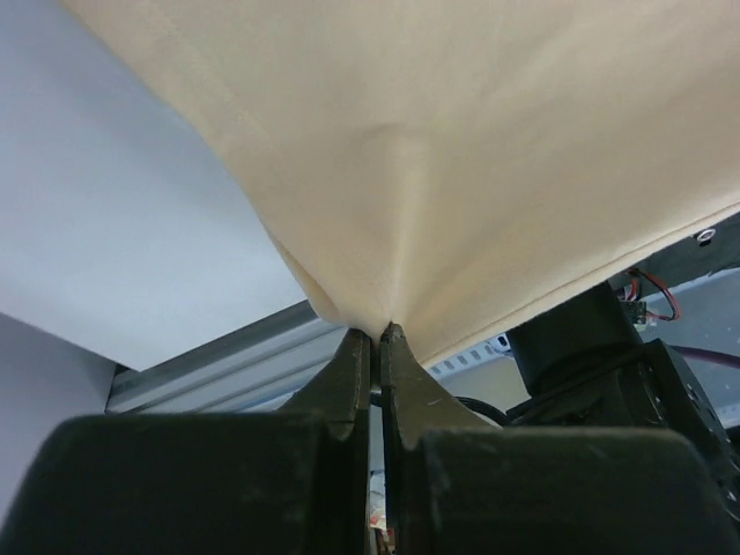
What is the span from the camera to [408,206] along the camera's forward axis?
0.617 feet

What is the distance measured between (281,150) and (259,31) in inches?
1.67

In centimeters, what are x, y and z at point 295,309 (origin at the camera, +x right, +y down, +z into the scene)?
(-4.8, 1.8, 26.8)

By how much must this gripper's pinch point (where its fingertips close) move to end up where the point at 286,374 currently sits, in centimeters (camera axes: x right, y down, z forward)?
(-6.4, 4.8, 16.8)

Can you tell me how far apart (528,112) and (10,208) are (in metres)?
0.211

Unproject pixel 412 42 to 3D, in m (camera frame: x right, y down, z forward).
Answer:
(0.012, -0.080, 0.152)

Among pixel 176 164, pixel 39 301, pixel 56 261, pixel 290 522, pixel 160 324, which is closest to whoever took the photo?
pixel 290 522

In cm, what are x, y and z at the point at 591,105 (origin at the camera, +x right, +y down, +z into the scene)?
(8.6, -6.9, 17.9)

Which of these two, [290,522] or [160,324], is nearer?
[290,522]

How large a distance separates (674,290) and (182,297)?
31.4 centimetres

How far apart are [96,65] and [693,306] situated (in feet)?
1.254

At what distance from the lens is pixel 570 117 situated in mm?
181

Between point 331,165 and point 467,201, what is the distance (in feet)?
0.199

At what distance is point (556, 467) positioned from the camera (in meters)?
0.032

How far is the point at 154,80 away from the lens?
150 mm

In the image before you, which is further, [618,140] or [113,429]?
[618,140]

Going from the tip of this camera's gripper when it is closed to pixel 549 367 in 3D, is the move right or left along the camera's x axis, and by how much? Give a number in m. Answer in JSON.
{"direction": "right", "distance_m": 0.085}

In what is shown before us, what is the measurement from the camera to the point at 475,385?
1.241 feet

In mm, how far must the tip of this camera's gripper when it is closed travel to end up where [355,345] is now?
30

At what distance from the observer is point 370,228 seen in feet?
0.612

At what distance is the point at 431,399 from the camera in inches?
3.35

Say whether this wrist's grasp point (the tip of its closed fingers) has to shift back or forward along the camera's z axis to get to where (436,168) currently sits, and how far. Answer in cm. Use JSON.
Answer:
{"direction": "forward", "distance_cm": 3.5}

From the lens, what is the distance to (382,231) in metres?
0.188

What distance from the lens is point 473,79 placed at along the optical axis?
164mm

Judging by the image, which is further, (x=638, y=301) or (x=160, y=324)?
(x=638, y=301)

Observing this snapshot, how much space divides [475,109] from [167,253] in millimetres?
153

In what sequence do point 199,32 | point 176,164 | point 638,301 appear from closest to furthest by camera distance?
1. point 199,32
2. point 176,164
3. point 638,301
